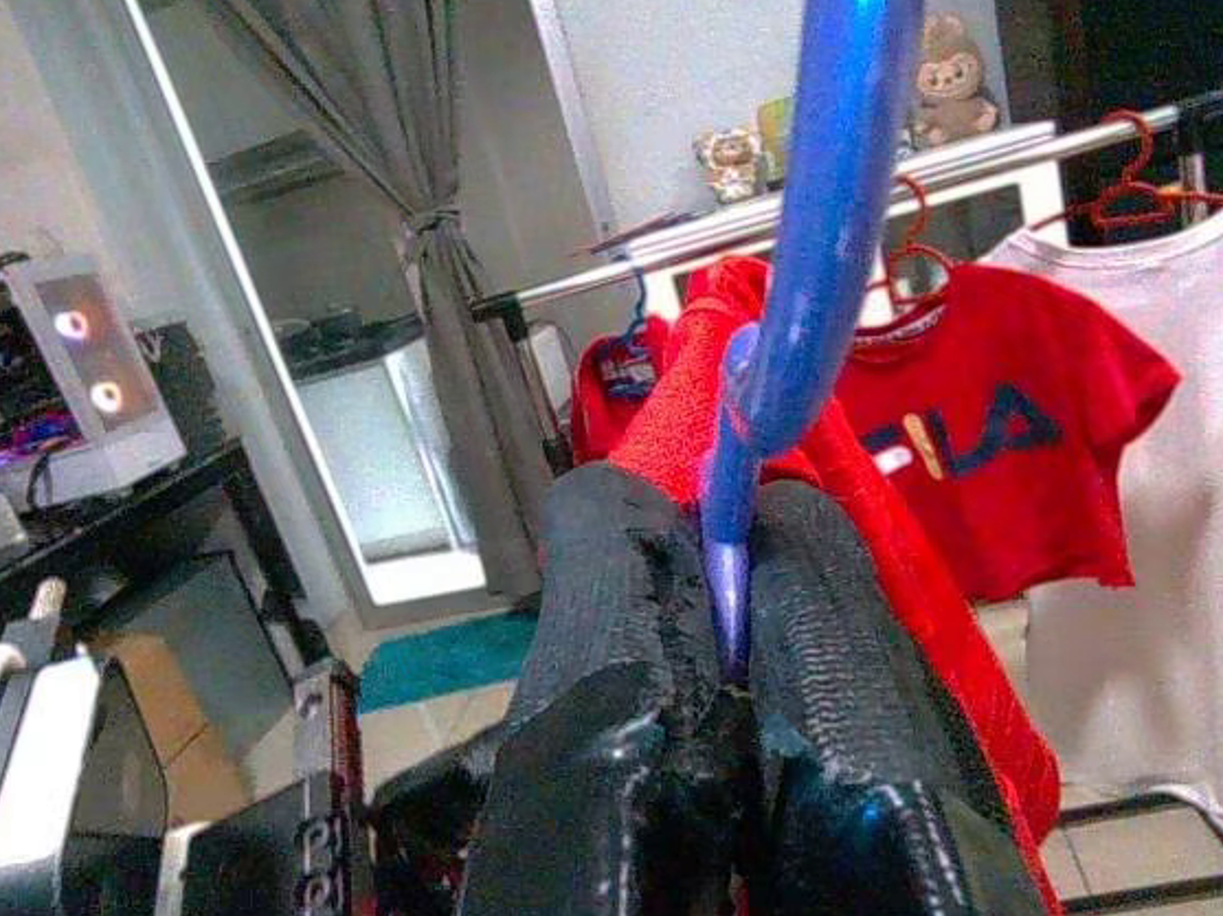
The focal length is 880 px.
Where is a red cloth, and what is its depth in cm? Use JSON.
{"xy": [997, 400], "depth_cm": 86.8}
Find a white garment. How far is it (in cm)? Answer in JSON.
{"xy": [1193, 682], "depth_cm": 98.0}
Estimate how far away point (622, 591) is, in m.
0.072
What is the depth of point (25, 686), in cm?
12.9
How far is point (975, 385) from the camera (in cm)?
88.0
